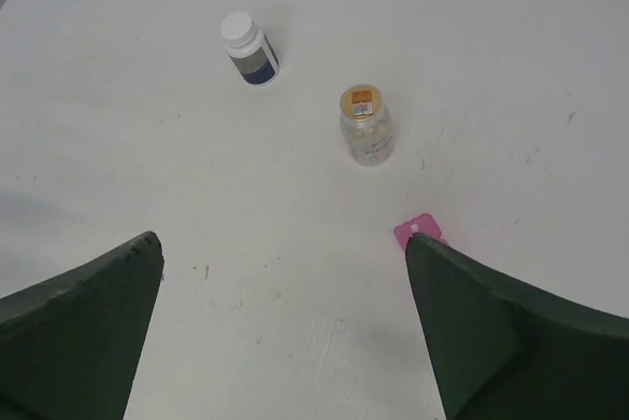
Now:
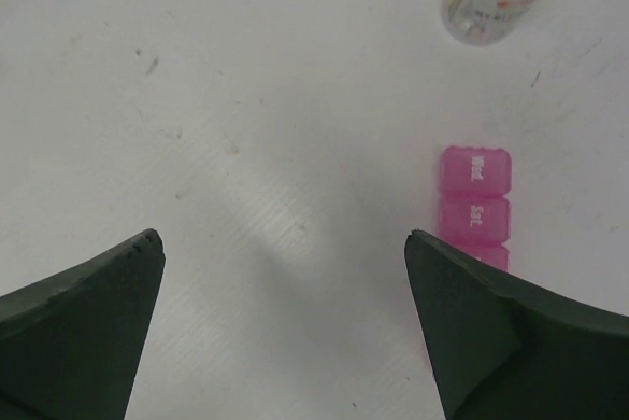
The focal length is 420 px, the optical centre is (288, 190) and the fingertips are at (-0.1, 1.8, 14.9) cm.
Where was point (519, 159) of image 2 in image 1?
[439, 213]
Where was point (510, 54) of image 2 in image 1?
[400, 158]
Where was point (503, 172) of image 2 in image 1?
[430, 226]
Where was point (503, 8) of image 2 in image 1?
[376, 145]
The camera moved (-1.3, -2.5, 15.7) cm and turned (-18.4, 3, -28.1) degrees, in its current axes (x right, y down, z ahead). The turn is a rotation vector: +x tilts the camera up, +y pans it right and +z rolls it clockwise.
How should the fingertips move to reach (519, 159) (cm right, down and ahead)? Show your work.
Match in image 1: (439, 213)
Lens distortion: small
Corrected for the turn = (439, 213) rotated by (18.4, -3, 28.1) degrees = (420, 146)
Disparity in x = 420 - 519 = -99 px
Pixels from centre = 420 - 288 = 132 px
Depth = (focal length * move right - pixels from centre * move ahead) / disparity = (420 * (-1.3) - 132 * 15.7) / (-99) = (-546 - 2072.4) / (-99) = -2618.4 / (-99) = 26.4 cm
Right of the camera = (x - centre x) * depth / focal length = (519 - 288) * 26.4 / 420 = 14.5 cm
Down from the camera = (y - centre y) * depth / focal length = (159 - 190) * 26.4 / 420 = -1.9 cm
From the fingertips = (right, down, depth) - fingertips = (14.5, -1.9, 26.4) - (-0.1, 1.8, 14.9) = (14.6, -3.7, 11.5) cm
Would the fingertips close on that exact spot? no
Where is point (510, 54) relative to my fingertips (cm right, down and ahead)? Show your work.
Match in image 1: (400, 158)
Lens distortion: small
Corrected for the turn = (400, 158) rotated by (18.4, -3, 28.1) degrees = (418, 77)
Disparity in x = 418 - 510 = -92 px
Pixels from centre = 418 - 288 = 130 px
Depth = (focal length * move right - pixels from centre * move ahead) / disparity = (420 * (-1.3) - 130 * 15.7) / (-92) = (-546 - 2041) / (-92) = -2587 / (-92) = 28.1 cm
Right of the camera = (x - centre x) * depth / focal length = (510 - 288) * 28.1 / 420 = 14.9 cm
Down from the camera = (y - centre y) * depth / focal length = (54 - 190) * 28.1 / 420 = -9.1 cm
From the fingertips = (right, down, depth) - fingertips = (14.9, -9.1, 28.1) - (-0.1, 1.8, 14.9) = (15.0, -10.9, 13.2) cm
Would the fingertips close on that exact spot? no
